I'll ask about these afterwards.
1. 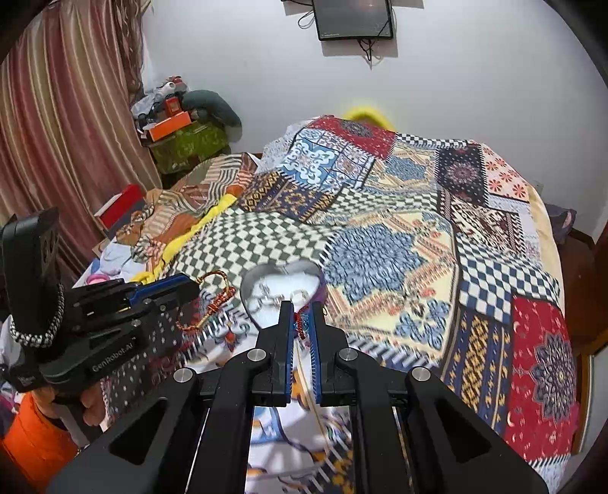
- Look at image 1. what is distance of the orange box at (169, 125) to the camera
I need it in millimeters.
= 1173
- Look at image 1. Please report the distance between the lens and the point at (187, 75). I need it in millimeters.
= 1310
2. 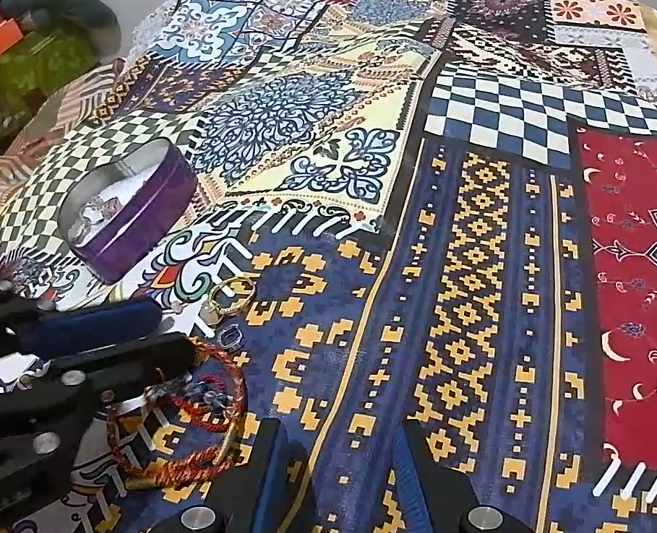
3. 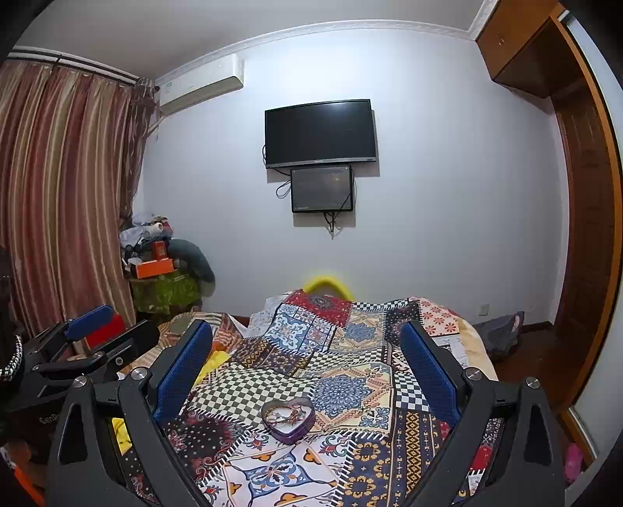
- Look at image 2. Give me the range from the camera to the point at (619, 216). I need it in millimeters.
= 188
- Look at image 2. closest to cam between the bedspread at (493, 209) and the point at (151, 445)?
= point at (151, 445)
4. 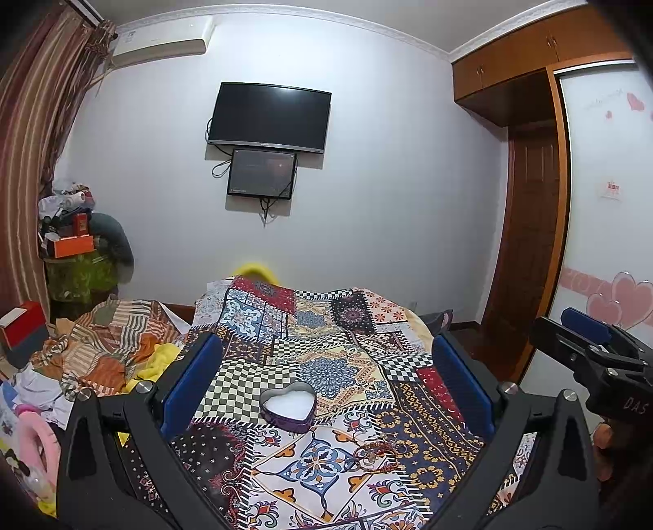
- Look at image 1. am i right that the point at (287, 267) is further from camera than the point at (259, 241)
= No.
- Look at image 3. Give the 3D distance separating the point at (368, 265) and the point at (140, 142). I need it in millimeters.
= 2307
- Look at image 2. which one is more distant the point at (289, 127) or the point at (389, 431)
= point at (289, 127)
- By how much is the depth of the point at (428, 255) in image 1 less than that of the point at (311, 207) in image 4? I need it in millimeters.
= 1338
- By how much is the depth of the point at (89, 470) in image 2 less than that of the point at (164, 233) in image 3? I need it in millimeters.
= 1469
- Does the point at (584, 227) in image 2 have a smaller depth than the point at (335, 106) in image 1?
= Yes.
